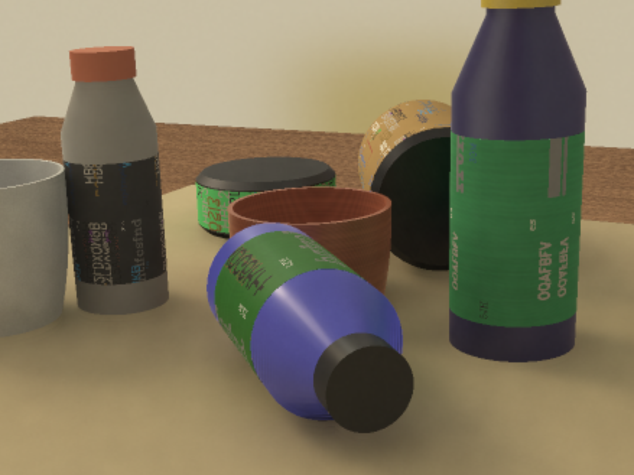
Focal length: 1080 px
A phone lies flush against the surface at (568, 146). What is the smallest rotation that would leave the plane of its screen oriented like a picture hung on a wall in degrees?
0 degrees

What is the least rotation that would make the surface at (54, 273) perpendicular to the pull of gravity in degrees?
81 degrees

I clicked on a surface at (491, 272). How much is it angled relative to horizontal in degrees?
90 degrees

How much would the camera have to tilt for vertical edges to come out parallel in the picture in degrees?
15 degrees

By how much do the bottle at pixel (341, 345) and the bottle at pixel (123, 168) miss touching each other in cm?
7 centimetres

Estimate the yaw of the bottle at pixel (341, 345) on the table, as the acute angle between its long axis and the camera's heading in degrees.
18 degrees

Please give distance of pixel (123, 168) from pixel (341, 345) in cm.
19 centimetres

